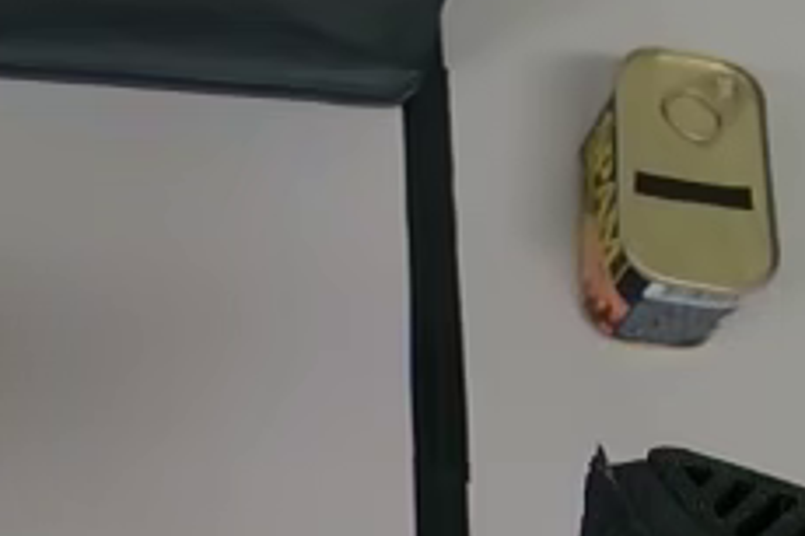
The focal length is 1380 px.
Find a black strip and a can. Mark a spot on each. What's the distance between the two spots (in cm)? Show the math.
Black strip: pixel (435, 299), depth ≈ 50.5 cm
Can: pixel (677, 194), depth ≈ 47.8 cm
Gap in the image plane ≈ 8.7 cm
Depth gap = 50.5 − 47.8 = 2.7 cm
Straight-line distance = √(gap in the image plane² + depth gap²) = √(8.7² + 2.7²) = 9.1 cm
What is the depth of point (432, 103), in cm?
54.5
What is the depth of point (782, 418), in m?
0.495
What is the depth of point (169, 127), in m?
0.531
